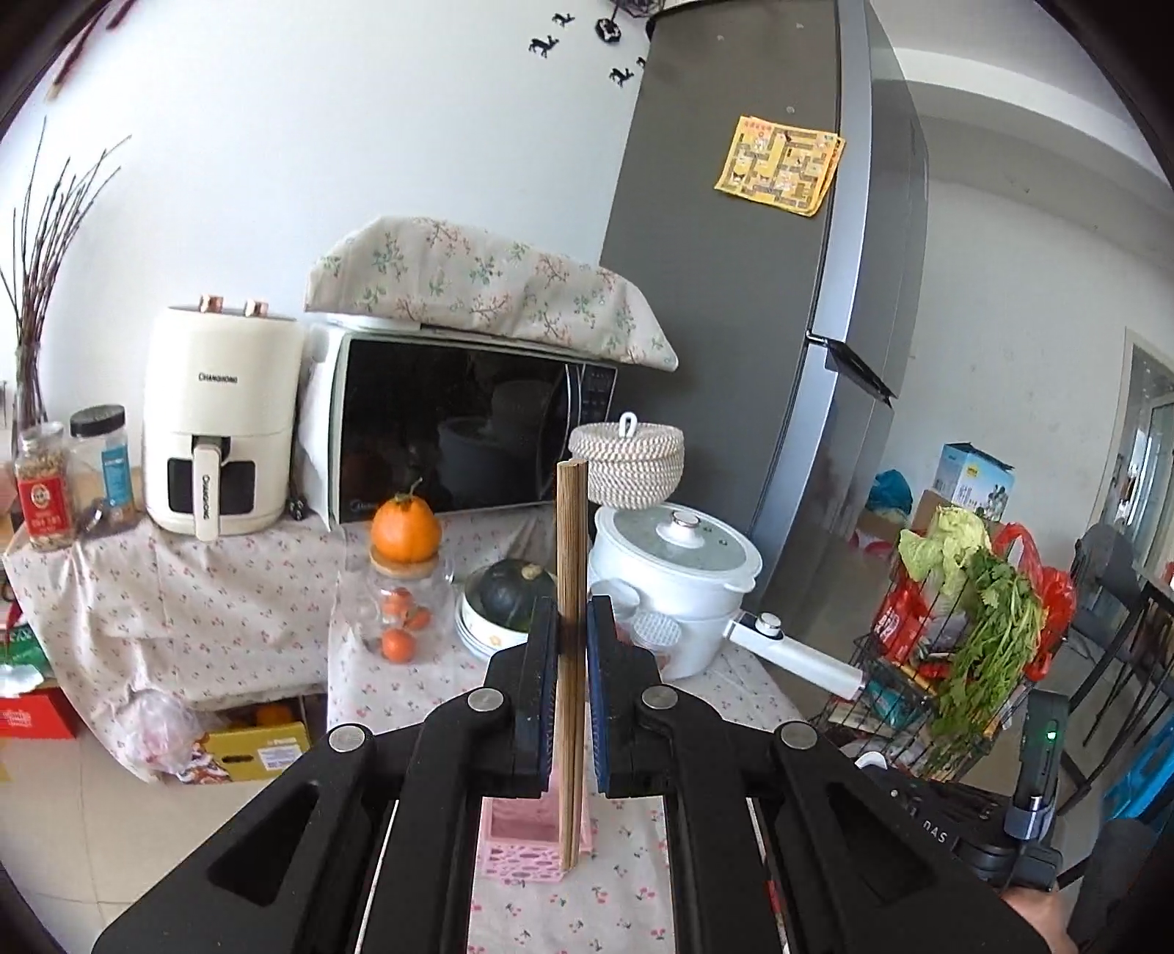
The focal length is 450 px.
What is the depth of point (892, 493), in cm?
225.5
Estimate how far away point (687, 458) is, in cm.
87.9
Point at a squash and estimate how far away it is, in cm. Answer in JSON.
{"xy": [511, 588], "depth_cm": 54.2}
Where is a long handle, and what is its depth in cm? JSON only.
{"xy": [205, 455], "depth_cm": 37.9}
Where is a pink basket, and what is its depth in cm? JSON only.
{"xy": [527, 846], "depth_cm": 24.6}
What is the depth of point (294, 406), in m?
0.54
